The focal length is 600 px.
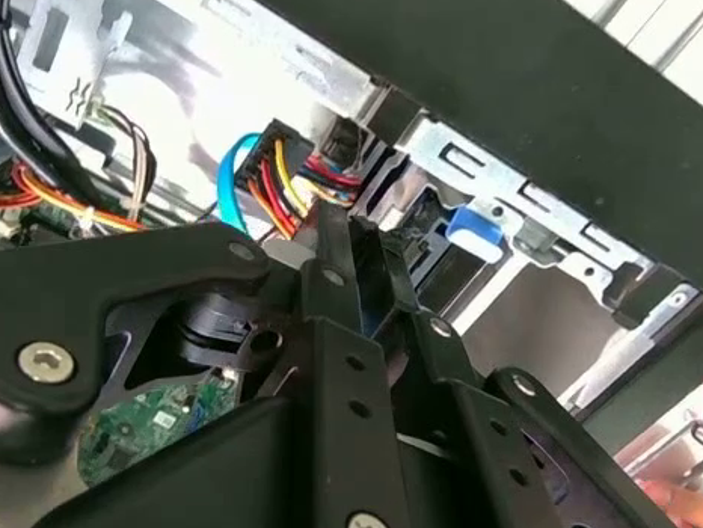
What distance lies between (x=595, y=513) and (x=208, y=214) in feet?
0.918

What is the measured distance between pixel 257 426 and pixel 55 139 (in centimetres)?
18.2

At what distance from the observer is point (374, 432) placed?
7.9cm

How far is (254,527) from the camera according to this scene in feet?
0.214

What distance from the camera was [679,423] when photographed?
42.7cm

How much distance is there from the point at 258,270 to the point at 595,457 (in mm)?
69

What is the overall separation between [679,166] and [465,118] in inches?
2.20

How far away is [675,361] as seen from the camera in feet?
0.603

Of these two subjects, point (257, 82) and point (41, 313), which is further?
point (257, 82)

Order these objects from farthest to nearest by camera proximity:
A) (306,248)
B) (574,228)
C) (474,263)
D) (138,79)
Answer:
(138,79) → (474,263) → (574,228) → (306,248)

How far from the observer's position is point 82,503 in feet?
0.193

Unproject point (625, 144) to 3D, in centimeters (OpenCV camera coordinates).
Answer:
(6.7, -2.9, 15.2)

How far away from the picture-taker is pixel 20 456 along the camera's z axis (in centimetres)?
6.4

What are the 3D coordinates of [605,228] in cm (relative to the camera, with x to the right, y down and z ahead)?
(6.7, -0.9, 16.4)

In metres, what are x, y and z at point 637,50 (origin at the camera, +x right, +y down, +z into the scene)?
(0.144, -0.108, 0.316)

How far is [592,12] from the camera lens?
30.6 cm

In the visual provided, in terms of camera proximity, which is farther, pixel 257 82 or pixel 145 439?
pixel 145 439

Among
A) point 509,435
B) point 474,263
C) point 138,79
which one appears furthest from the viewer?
point 138,79

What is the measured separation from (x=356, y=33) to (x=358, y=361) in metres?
0.082

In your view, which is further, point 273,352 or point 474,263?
point 474,263

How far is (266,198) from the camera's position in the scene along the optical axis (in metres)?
0.200

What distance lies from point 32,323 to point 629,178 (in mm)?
142

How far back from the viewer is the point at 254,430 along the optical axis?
0.078 meters
